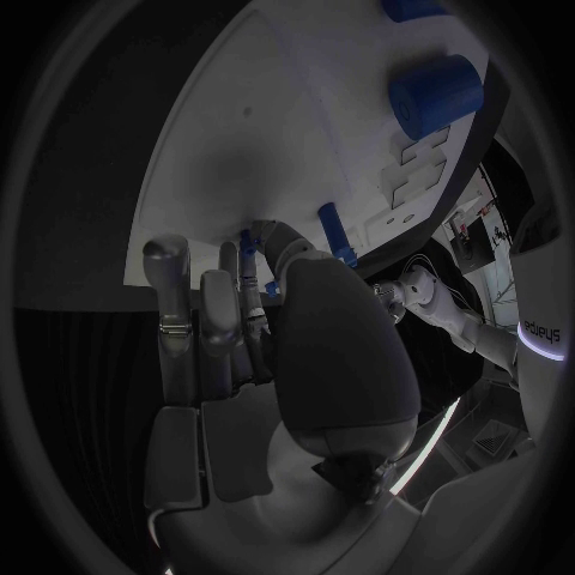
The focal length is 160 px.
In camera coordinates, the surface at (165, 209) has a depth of 74 millimetres.
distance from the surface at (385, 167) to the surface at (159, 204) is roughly 179 millimetres
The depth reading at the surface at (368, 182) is 132 millimetres.
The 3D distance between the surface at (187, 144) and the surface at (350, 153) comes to 107 millimetres.
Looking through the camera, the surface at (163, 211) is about 74 millimetres away.
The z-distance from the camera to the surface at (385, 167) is 117 millimetres.
